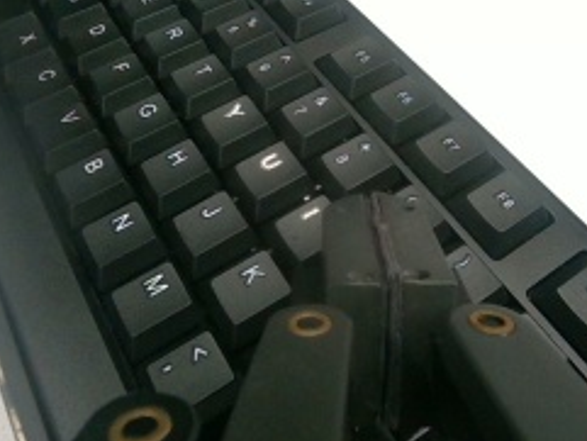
At what distance from the camera does the spot at pixel column 320, row 327 appear?
A) 69 mm
B) 18 mm
C) 134 mm
D) 36 mm
=> A) 69 mm
What's the extra depth of the spot at pixel column 432, row 67 beyond the spot at pixel column 37, row 322?
A) 119 mm
B) 58 mm
=> B) 58 mm
Could you figure out which of the spot at pixel column 93, row 383 and the spot at pixel column 235, row 91 is farther away?
A) the spot at pixel column 93, row 383
B) the spot at pixel column 235, row 91
=> B) the spot at pixel column 235, row 91
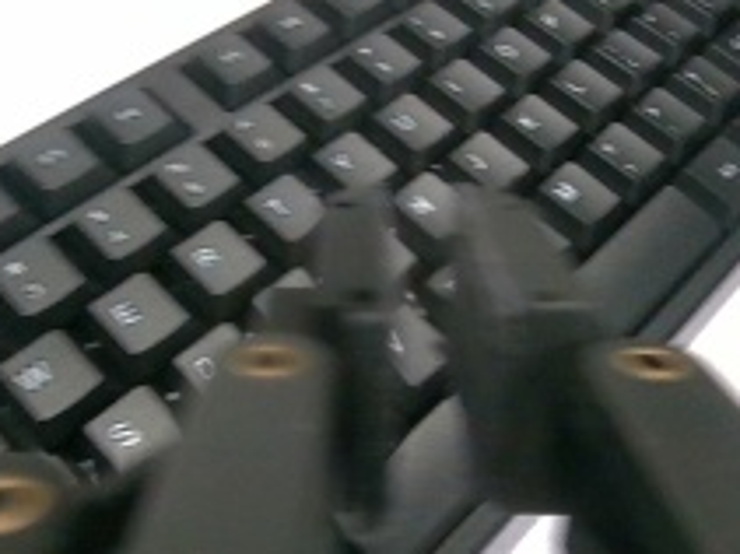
At what distance from the camera does the spot at pixel column 226, row 71 appear?
A) 176 mm
B) 97 mm
=> A) 176 mm
What's the extra depth of the spot at pixel column 212, row 142 beyond the spot at pixel column 50, row 478?
A) 170 mm
B) 272 mm
C) 107 mm
D) 67 mm
=> C) 107 mm
Could you figure out which of the spot at pixel column 615, row 426 and the spot at pixel column 401, row 159 is farther away?
A) the spot at pixel column 615, row 426
B) the spot at pixel column 401, row 159
=> B) the spot at pixel column 401, row 159
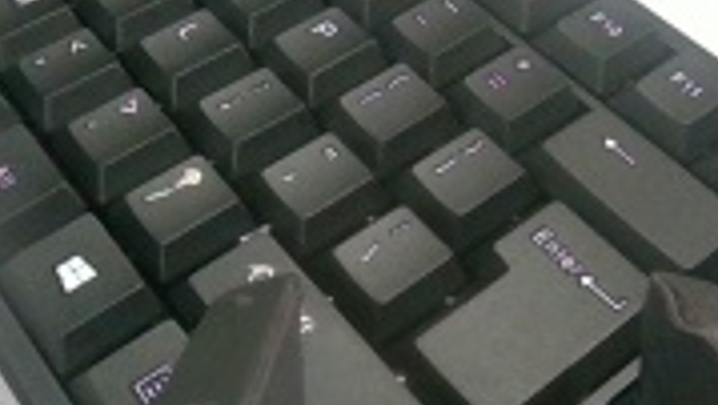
At what distance from the camera does the spot at pixel column 535, row 362 appear?
A) 397 mm
B) 63 mm
C) 216 mm
D) 117 mm
=> D) 117 mm
Could you figure out which of the spot at pixel column 647, row 402 and the spot at pixel column 138, row 234 is farther away?
A) the spot at pixel column 138, row 234
B) the spot at pixel column 647, row 402
=> A) the spot at pixel column 138, row 234
